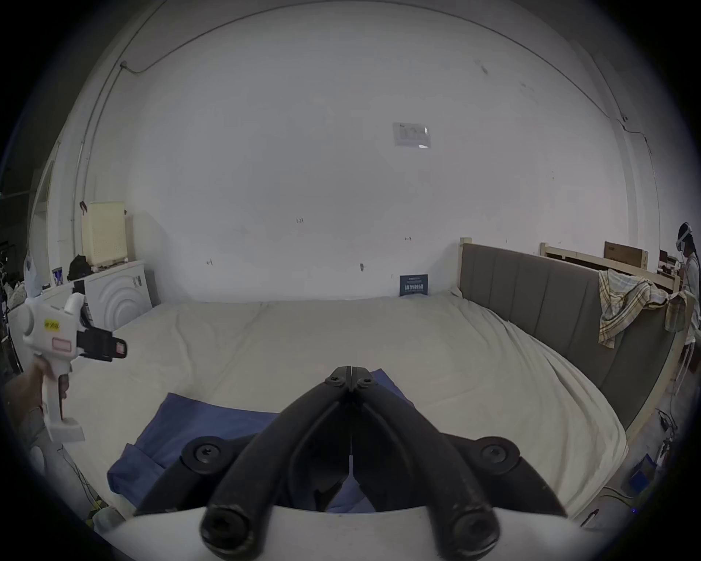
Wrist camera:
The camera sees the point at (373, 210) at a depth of 1110 millimetres.
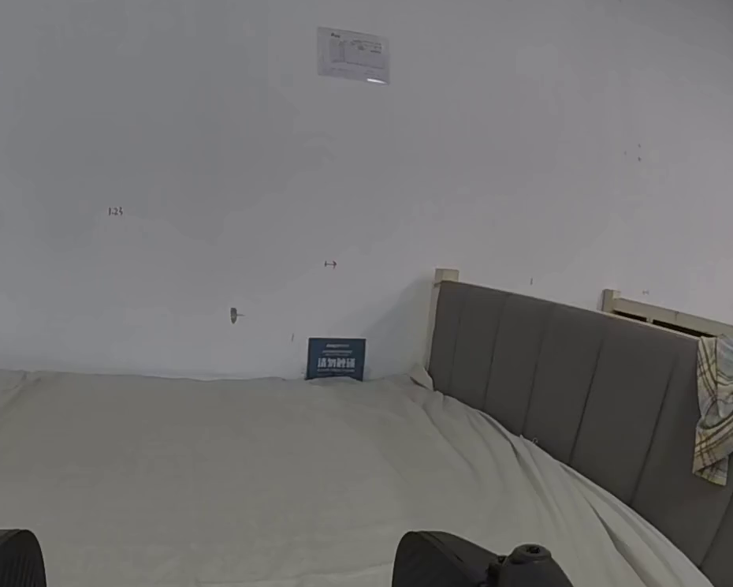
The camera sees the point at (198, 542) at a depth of 468 millimetres.
